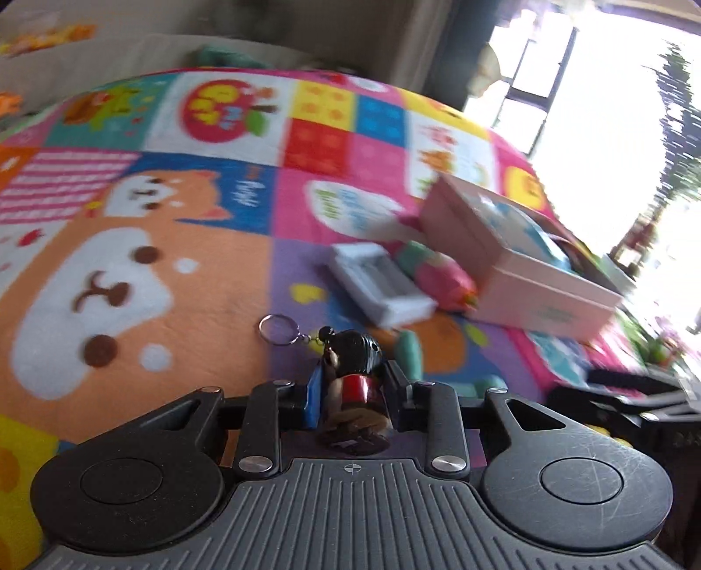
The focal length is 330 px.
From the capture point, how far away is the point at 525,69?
2.30 m

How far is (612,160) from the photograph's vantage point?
1.69 m

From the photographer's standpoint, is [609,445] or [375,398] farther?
[375,398]

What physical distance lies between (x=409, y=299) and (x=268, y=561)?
0.20 meters

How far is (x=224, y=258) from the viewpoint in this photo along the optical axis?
0.22m

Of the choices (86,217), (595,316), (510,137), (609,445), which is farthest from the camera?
(510,137)

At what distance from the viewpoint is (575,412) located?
135 millimetres

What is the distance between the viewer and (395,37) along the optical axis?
0.75 m

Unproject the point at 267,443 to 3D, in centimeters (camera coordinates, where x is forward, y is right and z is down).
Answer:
(6.7, -1.9, 3.5)

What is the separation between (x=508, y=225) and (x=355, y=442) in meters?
0.27

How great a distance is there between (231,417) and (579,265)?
387 mm

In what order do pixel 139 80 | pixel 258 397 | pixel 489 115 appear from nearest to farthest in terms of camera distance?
pixel 258 397 → pixel 139 80 → pixel 489 115

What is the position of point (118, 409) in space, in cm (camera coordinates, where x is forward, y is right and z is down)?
(11.3, -10.5, 5.4)

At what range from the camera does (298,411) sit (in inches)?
3.64

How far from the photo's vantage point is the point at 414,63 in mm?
756

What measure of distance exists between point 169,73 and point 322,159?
1.052ft

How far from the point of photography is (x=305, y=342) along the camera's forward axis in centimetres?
18.5

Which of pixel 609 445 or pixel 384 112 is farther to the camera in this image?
pixel 384 112

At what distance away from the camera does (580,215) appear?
6.685 ft

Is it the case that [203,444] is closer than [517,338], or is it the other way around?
[203,444]

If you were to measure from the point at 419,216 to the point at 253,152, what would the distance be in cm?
23.8

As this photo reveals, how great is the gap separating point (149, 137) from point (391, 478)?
482mm

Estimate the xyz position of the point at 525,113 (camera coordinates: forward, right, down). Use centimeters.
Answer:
(239.0, 159.6, -162.5)
